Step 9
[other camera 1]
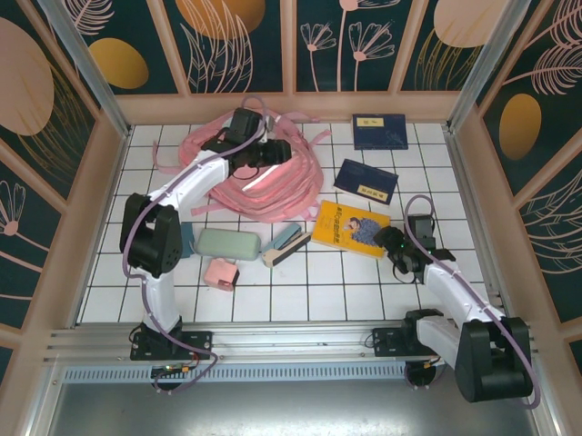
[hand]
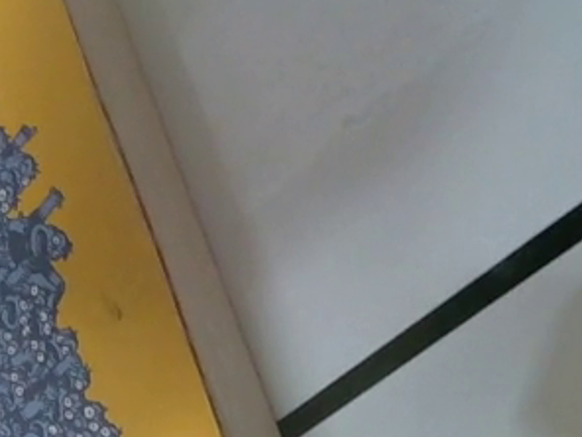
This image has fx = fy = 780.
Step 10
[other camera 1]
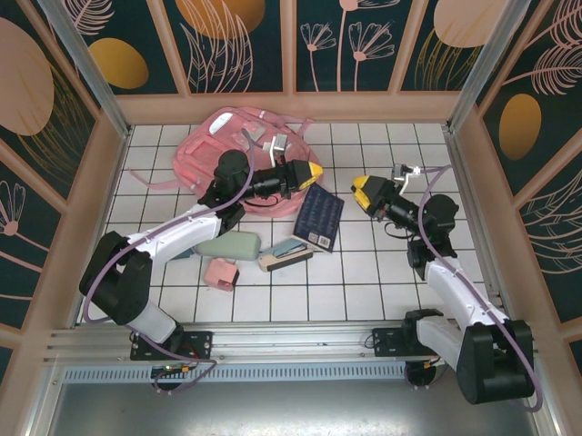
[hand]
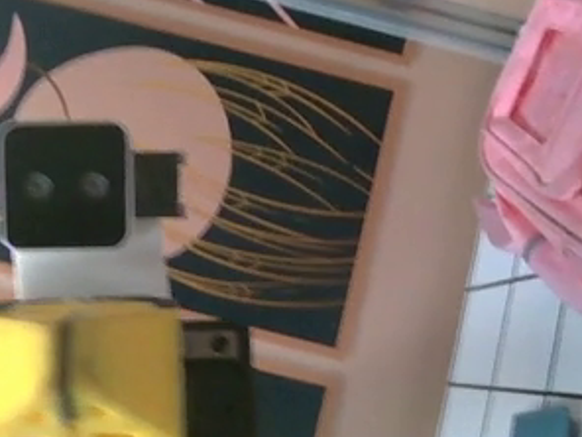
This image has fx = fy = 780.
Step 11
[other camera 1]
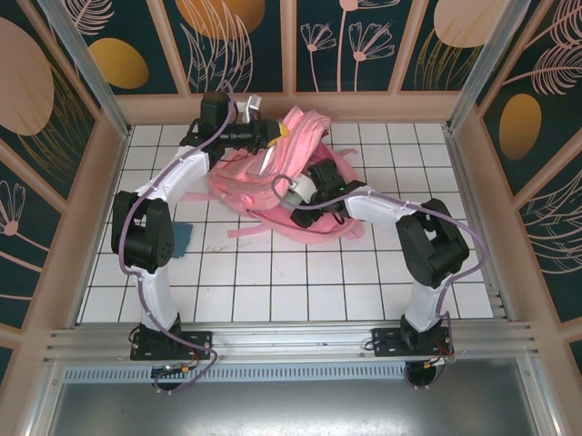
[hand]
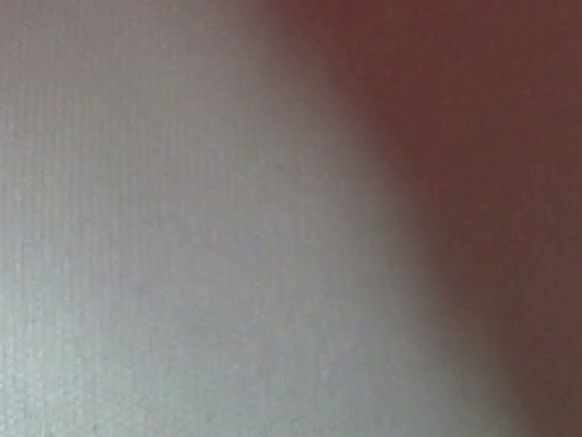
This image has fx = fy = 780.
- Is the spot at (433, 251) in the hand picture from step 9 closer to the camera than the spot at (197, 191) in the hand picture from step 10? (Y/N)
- Y.
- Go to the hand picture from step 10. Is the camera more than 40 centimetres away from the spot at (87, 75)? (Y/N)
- Y.
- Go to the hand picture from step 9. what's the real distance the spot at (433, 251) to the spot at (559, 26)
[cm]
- 3.3 centimetres.
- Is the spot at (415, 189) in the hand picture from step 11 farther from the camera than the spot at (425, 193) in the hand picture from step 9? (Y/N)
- N.
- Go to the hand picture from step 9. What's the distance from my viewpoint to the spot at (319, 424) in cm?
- 12.1 centimetres.
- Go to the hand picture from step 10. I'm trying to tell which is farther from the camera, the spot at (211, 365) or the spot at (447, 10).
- The spot at (447, 10).
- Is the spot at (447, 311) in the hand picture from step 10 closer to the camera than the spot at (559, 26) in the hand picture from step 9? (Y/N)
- N.
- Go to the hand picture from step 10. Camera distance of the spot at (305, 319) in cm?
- 85.8 centimetres.
